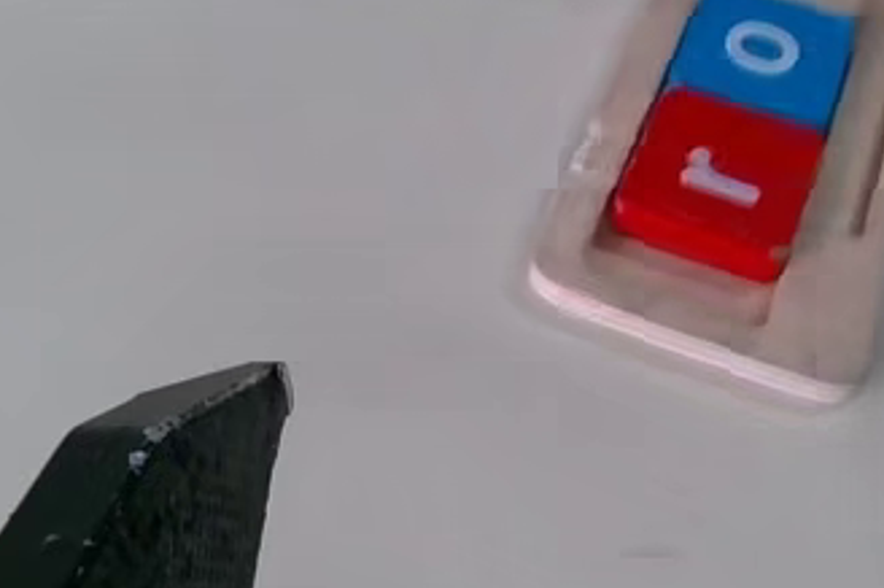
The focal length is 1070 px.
### How broad is the red block seen at <715, 182>?
3.1 cm

